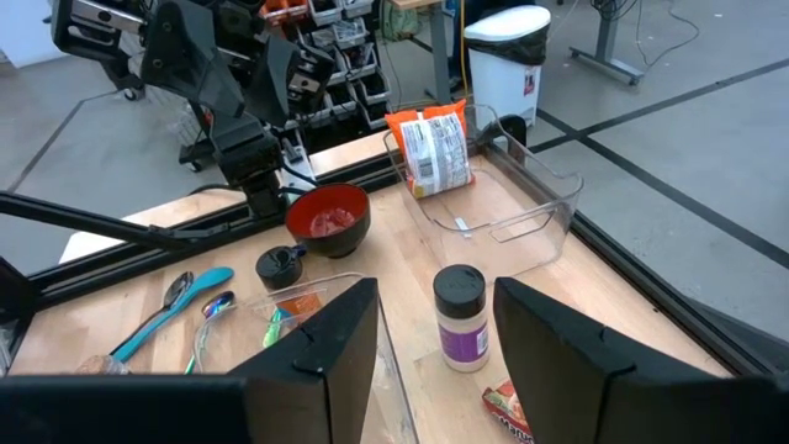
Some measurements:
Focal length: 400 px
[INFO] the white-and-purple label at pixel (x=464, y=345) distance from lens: 14.3 inches
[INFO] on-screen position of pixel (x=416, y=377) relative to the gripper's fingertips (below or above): below
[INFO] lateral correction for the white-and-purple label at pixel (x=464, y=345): right
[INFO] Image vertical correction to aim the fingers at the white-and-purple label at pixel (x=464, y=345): down
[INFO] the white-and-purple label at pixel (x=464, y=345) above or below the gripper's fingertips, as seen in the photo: below
